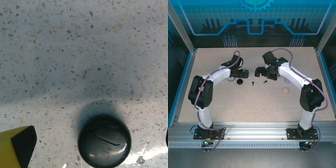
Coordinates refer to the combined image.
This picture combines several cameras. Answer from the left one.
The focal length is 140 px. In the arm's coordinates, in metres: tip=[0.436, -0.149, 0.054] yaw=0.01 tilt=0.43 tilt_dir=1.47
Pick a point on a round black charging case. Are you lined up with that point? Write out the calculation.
Round black charging case: pixel (104, 141)
Spot straight below the gripper: (100, 122)
Gap right in the image ~ 0.005 m
Gap up in the image ~ -0.016 m
Image right, in the arm's axes = (cos(yaw), sin(yaw)) = (cos(0.01), sin(0.01)) = (1.000, 0.010)
Image up, in the arm's axes = (-sin(yaw), cos(yaw)) = (-0.010, 1.000)
Move = gap right * image right + gap up * image up = 0.005 * (1.000, 0.010) + (-0.016) * (-0.010, 1.000) = (0.005, -0.016) m
New position = tip + move = (0.436, -0.149) + (0.005, -0.016) = (0.441, -0.165) m
Length of the move = sqrt(0.005**2 + (-0.016)**2) = 0.017 m
Lined up (within 0.02 m)? 0.017 < 0.02, so yes
